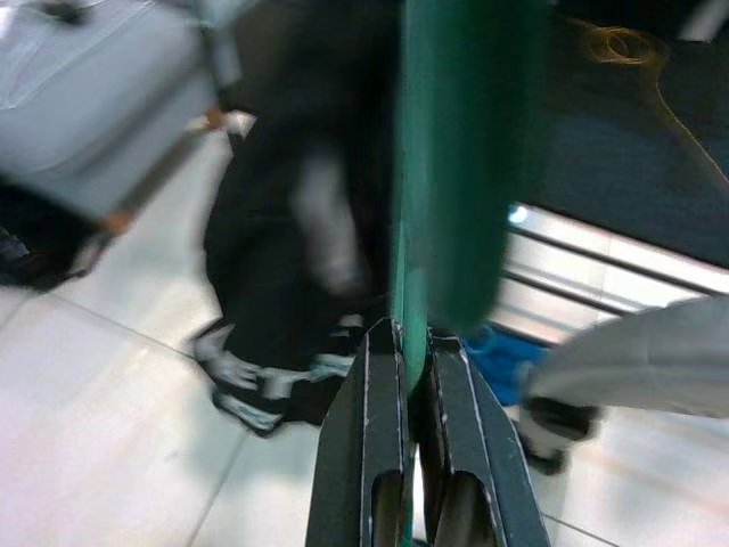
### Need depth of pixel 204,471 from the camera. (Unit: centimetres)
~81.5 centimetres

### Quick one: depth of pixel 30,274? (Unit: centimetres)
~94.7 centimetres

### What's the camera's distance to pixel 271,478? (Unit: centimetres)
~81.6 centimetres

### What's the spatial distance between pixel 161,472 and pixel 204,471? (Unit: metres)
~0.074 metres

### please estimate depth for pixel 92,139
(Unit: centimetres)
~79.4 centimetres

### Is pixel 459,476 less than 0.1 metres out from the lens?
yep

